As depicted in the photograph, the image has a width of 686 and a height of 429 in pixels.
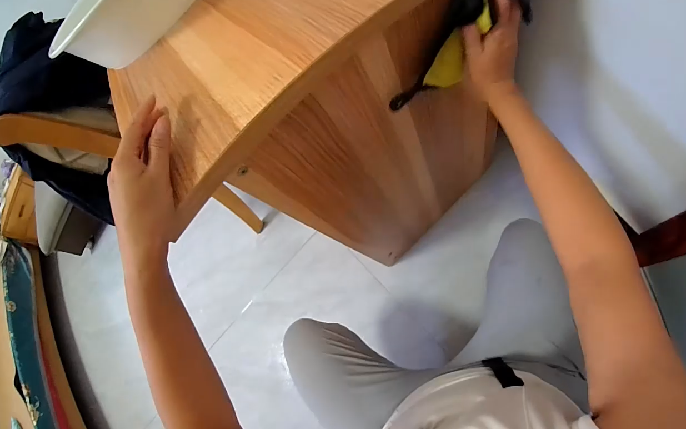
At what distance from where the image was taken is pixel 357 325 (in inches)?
36.85

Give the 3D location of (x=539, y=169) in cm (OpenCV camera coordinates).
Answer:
(21.7, -5.3, 33.5)

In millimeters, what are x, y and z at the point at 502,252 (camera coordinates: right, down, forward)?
(303, 72, 599)

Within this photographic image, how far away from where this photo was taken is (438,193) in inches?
30.47

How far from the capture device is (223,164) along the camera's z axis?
0.912 feet

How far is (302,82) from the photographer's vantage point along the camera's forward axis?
275 mm

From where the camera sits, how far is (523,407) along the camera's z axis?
0.836 feet

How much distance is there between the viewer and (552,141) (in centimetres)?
32.0

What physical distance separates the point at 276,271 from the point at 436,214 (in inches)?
21.18

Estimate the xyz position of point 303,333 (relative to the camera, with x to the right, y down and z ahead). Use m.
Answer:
(-0.084, 0.236, 0.655)

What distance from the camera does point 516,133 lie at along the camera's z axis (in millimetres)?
352

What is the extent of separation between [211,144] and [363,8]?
0.580 feet

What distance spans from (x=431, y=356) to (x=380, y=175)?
21.76 inches

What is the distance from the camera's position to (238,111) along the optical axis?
0.276 meters

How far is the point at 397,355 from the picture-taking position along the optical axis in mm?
854

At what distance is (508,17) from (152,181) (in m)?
0.398

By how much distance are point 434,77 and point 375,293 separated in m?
0.694
